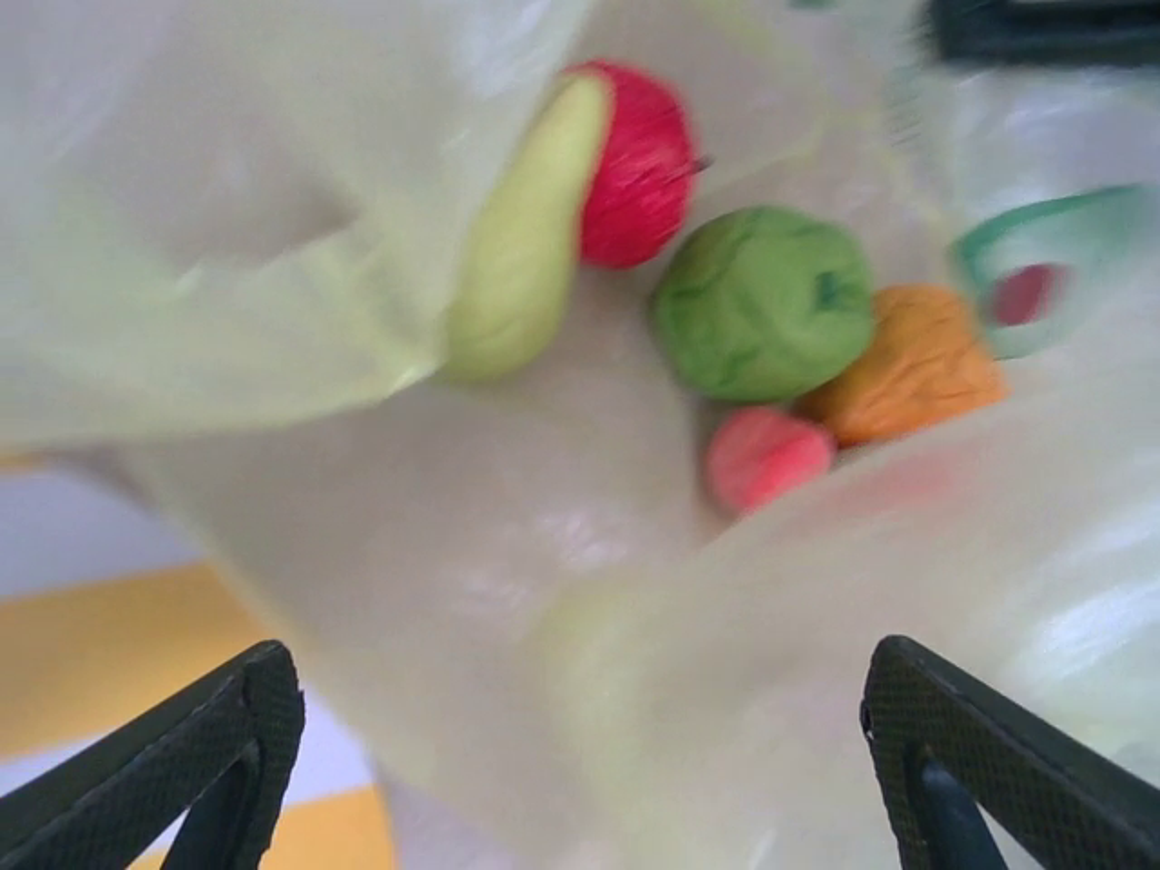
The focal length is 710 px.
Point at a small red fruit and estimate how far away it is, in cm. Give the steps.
Location: (762, 455)
Edges: (703, 483), (813, 423)
Size in pixels = √((813 - 703)² + (483 - 423)²) = 125 px
True size ≈ 4.4 cm
Depth = focal length · true size / size in pixels = 710 · 4.4 / 125 = 25.0 cm
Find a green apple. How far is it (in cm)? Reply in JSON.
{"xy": [762, 299], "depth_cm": 22.6}
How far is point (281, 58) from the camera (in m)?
0.237
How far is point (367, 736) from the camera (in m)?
0.191
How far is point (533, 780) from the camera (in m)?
0.208
